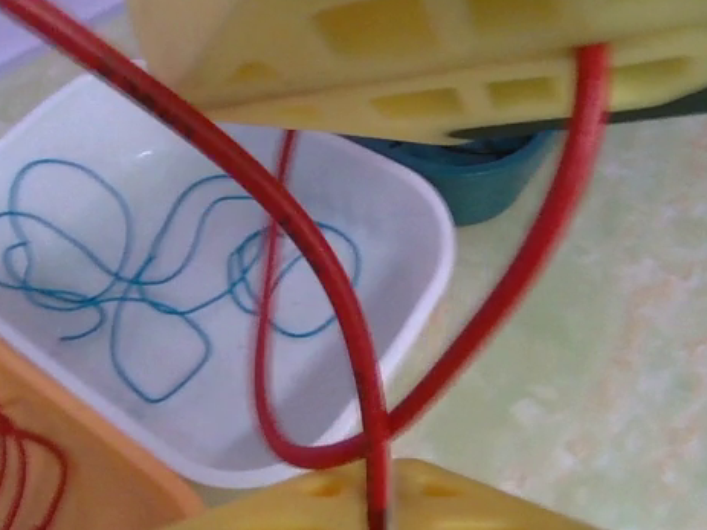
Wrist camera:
Would you say the gripper sits to the left of the white tray at column 202, row 431? Reply YES or NO. Answer: NO
Quick check: is the orange plastic tray at column 121, row 494 within 0.3m of the fingertips on the gripper, as the crow flies? Reply YES or NO. Answer: YES
